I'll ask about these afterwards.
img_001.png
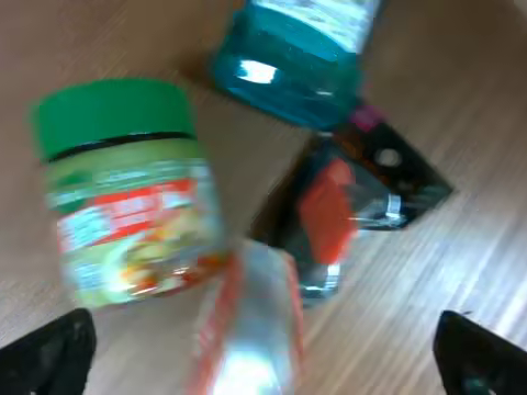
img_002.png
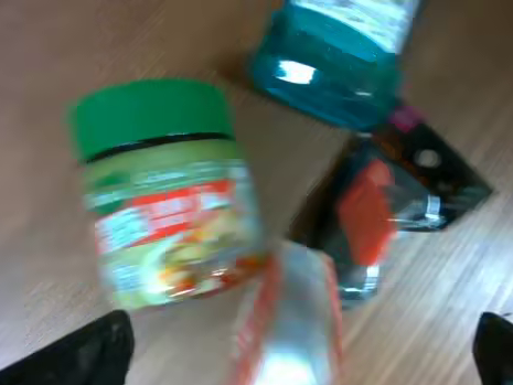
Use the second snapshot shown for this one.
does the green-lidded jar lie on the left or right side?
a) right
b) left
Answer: b
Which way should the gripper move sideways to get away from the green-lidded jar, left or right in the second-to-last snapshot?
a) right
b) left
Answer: a
